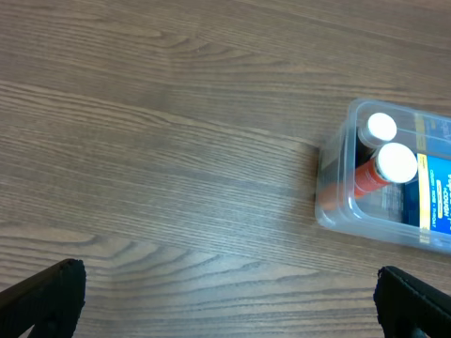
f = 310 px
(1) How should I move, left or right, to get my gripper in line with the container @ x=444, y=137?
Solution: Right
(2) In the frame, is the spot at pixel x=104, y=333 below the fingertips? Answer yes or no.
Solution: Yes
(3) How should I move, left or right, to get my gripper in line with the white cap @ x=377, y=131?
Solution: Right
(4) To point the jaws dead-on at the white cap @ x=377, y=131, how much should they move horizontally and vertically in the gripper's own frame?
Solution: Right: 139 millimeters, down: 22 millimeters
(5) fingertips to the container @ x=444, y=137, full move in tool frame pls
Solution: Right: 246 millimeters, down: 47 millimeters, forward: 257 millimeters
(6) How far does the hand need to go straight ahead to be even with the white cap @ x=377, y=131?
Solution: 203 millimeters
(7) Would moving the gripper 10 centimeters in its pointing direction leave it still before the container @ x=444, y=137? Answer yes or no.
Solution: Yes
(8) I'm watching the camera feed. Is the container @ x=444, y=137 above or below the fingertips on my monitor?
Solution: Above
